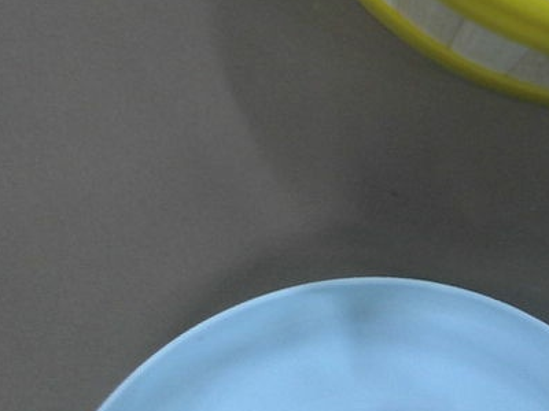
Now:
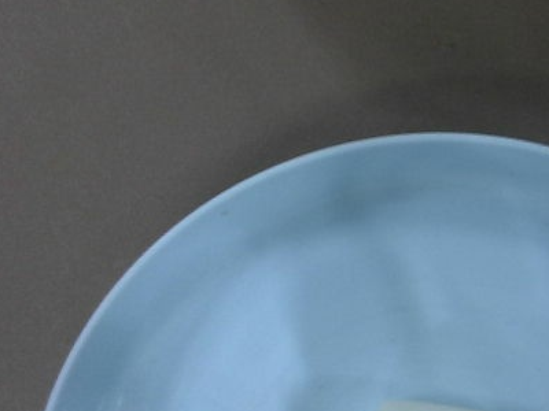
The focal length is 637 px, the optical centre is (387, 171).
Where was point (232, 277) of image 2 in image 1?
[205, 388]
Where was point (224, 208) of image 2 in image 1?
[200, 336]
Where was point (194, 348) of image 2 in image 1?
out of view
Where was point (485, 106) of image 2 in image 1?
[421, 243]
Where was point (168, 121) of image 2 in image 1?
[154, 250]
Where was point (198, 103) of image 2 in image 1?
[181, 236]
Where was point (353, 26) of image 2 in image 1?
[313, 175]
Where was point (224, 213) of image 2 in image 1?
[200, 339]
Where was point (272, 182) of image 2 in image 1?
[241, 315]
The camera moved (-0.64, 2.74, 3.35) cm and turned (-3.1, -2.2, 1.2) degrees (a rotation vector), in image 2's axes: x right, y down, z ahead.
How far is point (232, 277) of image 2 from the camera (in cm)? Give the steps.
Same point in image 1: (205, 388)
Lens distortion: small
Without the rotation = (205, 388) rotated by (3.1, 2.2, -1.2) degrees = (238, 352)
Parallax in y = 352 - 277 = 75 px
Pixels from centre = 352 - 171 = 181 px
Depth = (focal length × move down - pixels from centre × move ahead) / parallax = (637 × 2.74 - 181 × 3.35) / 75 = (1745.38 - 606.35) / 75 = 1139.03 / 75 = 15.2 cm
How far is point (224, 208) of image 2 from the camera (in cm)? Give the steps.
Same point in image 1: (200, 336)
Lens distortion: small
Without the rotation = (200, 336) rotated by (3.1, 2.2, -1.2) degrees = (231, 302)
Parallax in y = 302 - 208 = 94 px
Pixels from centre = 302 - 171 = 131 px
Depth = (focal length × move down - pixels from centre × move ahead) / parallax = (637 × 2.74 - 131 × 3.35) / 94 = (1745.38 - 438.85) / 94 = 1306.53 / 94 = 13.9 cm
